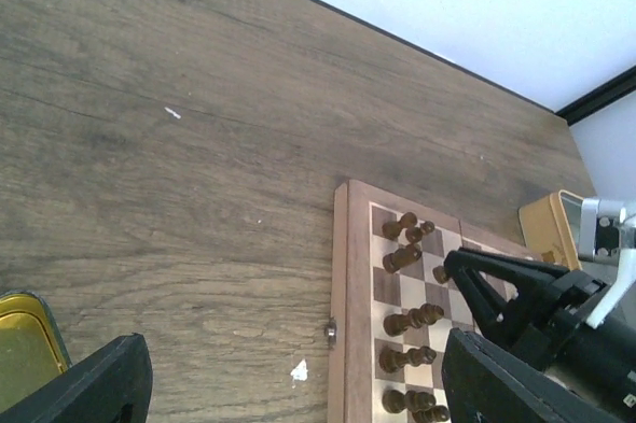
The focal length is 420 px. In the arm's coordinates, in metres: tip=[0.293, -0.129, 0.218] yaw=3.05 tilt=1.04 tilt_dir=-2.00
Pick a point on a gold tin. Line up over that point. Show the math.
Gold tin: pixel (4, 346)
Spot straight below the gripper: (129, 412)
Error right in the image ≈ -0.074 m
Error up in the image ≈ 0.031 m
Image right, in the arm's axes = (cos(yaw), sin(yaw)) = (cos(3.05), sin(3.05)) = (-0.996, 0.091)
Image up, in the arm's axes = (-sin(yaw), cos(yaw)) = (-0.091, -0.996)
Move = error right * image right + error up * image up = -0.074 * (-0.996, 0.091) + 0.031 * (-0.091, -0.996) = (0.071, -0.038) m
New position = tip + move = (0.293, -0.129) + (0.071, -0.038) = (0.364, -0.167) m
Distance to move = sqrt(0.071^2 + (-0.038)^2) = 0.081 m
Lined up already (within 0.02 m)? 0.081 >= 0.02, so no
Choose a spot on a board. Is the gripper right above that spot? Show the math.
Board: pixel (369, 293)
Spot straight below the gripper: (129, 412)
Error right in the image ≈ 0.170 m
Error up in the image ≈ 0.094 m
Image right, in the arm's axes = (cos(yaw), sin(yaw)) = (cos(3.05), sin(3.05)) = (-0.996, 0.091)
Image up, in the arm's axes = (-sin(yaw), cos(yaw)) = (-0.091, -0.996)
Move = error right * image right + error up * image up = 0.170 * (-0.996, 0.091) + 0.094 * (-0.091, -0.996) = (-0.178, -0.078) m
New position = tip + move = (0.293, -0.129) + (-0.178, -0.078) = (0.115, -0.207) m
Distance to move = sqrt((-0.178)^2 + (-0.078)^2) = 0.194 m
Lined up (within 0.02 m)? 0.194 >= 0.02, so no
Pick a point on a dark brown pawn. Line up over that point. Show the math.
Dark brown pawn: pixel (406, 255)
Spot straight below the gripper: (129, 412)
Error right in the image ≈ 0.195 m
Error up in the image ≈ 0.123 m
Image right, in the arm's axes = (cos(yaw), sin(yaw)) = (cos(3.05), sin(3.05)) = (-0.996, 0.091)
Image up, in the arm's axes = (-sin(yaw), cos(yaw)) = (-0.091, -0.996)
Move = error right * image right + error up * image up = 0.195 * (-0.996, 0.091) + 0.123 * (-0.091, -0.996) = (-0.205, -0.105) m
New position = tip + move = (0.293, -0.129) + (-0.205, -0.105) = (0.088, -0.234) m
Distance to move = sqrt((-0.205)^2 + (-0.105)^2) = 0.230 m
Lined up already (within 0.02 m)? 0.230 >= 0.02, so no
